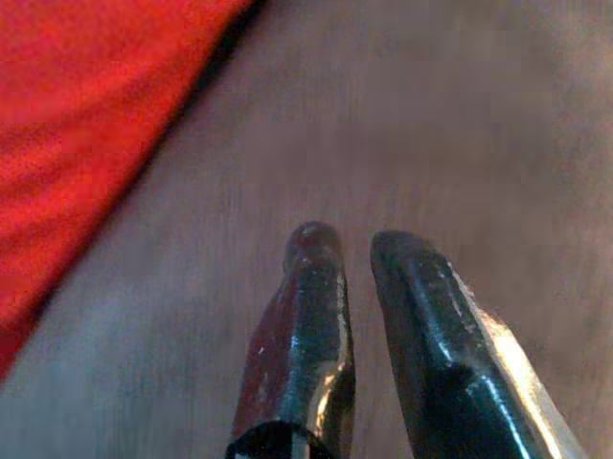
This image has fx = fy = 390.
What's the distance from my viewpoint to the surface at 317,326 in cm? Roughly 6.0 cm
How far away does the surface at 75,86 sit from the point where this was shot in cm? Roughly 17.6 cm
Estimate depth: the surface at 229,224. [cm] Roughly 16.1 cm
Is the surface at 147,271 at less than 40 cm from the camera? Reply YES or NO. YES
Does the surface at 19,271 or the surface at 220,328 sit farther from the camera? The surface at 19,271
